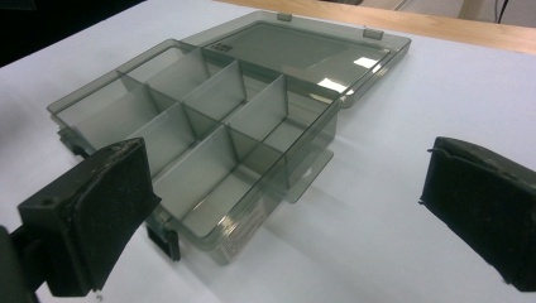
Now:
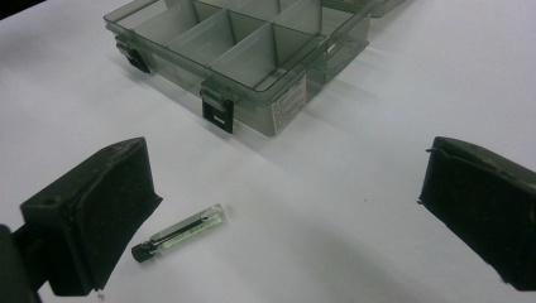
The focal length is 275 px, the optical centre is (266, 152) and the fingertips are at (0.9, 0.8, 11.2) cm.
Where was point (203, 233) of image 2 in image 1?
out of view
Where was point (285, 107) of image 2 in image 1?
[238, 236]
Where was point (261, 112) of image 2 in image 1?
[207, 253]
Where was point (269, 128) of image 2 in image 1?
[221, 258]
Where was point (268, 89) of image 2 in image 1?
[211, 233]
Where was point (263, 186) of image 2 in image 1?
out of view
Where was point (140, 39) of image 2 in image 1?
[84, 139]
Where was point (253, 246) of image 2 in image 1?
out of view
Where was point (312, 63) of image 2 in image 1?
[270, 183]
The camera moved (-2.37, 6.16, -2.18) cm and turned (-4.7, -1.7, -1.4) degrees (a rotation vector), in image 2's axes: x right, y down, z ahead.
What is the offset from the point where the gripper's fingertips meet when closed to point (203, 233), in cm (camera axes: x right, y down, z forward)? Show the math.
Same point in image 1: out of view, so can't triangulate
Depth by eye ≈ 15.1 cm
Right of the camera = (x − centre x) × depth / focal length = (203 − 266) × 15.1 / 275 = -3.5 cm
Down from the camera = (y − centre y) × depth / focal length = (233 − 152) × 15.1 / 275 = 4.4 cm
From the fingertips = (right, down, depth) − fingertips = (-3.5, 4.4, 15.1) − (0.9, 0.8, 11.2) = (-4.4, 3.6, 3.9) cm
Between the fingers? no
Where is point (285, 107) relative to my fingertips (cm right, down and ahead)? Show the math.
Same point in image 1: (238, 236)
Lens distortion: small
Without the rotation = (238, 236) rotated by (4.7, 1.7, 1.4) degrees = (245, 211)
Disparity in y = 211 − 107 = 104 px
Pixels from centre = 211 − 152 = 59 px
Depth = (focal length × move down − pixels from centre × move ahead) / disparity = (275 × 6.16 − 59 × (-2.18)) / 104 = (1694 − (-128.62)) / 104 = 1822.62 / 104 = 17.5 cm
Right of the camera = (x − centre x) × depth / focal length = (285 − 266) × 17.5 / 275 = 1.2 cm
Down from the camera = (y − centre y) × depth / focal length = (107 − 152) × 17.5 / 275 = -2.9 cm
From the fingertips = (right, down, depth) − fingertips = (1.2, -2.9, 17.5) − (0.9, 0.8, 11.2) = (0.3, -3.7, 6.3) cm
Between the fingers? no
